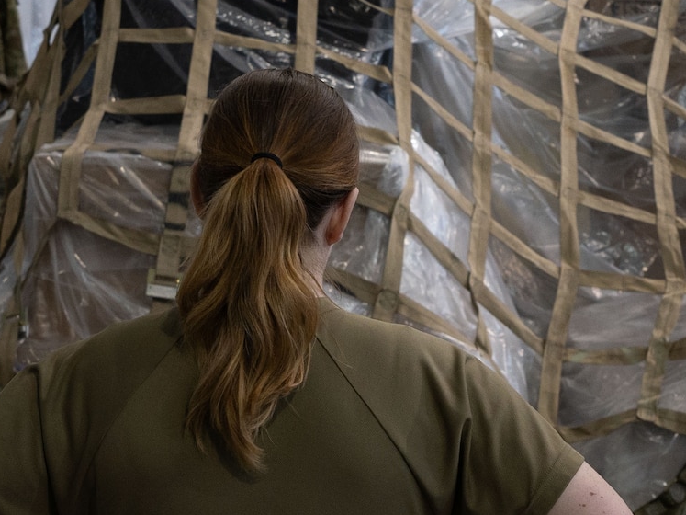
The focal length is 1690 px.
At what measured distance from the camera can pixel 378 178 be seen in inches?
149

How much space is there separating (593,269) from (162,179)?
1209mm

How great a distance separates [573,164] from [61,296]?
1.36 meters

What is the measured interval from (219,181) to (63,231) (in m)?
1.96

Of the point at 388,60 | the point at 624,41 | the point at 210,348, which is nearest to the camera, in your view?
the point at 210,348

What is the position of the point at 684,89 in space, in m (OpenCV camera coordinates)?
(1.02, -0.50, 5.08)

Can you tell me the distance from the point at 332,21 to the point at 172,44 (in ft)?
1.35

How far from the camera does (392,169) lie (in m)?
3.80

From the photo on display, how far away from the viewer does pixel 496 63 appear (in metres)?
4.83

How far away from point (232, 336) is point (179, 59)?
2547mm

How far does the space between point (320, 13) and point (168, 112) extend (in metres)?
0.50

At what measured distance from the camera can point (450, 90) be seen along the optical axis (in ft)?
14.7

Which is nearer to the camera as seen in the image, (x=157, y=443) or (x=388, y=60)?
(x=157, y=443)

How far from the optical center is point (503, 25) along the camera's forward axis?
15.4 ft

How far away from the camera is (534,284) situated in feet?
14.4

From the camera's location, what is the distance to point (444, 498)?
72.7 inches

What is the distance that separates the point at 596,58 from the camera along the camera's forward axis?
5.27 metres

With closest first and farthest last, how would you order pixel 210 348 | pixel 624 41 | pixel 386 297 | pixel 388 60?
1. pixel 210 348
2. pixel 386 297
3. pixel 388 60
4. pixel 624 41

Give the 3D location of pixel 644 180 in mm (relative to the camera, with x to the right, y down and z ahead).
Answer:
(870, -220, 4905)

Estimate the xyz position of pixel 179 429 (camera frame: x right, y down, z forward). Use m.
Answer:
(-0.18, 0.19, 1.82)

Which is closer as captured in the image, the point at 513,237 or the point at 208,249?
the point at 208,249

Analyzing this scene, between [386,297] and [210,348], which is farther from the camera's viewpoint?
[386,297]

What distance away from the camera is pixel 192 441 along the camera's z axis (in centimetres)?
181
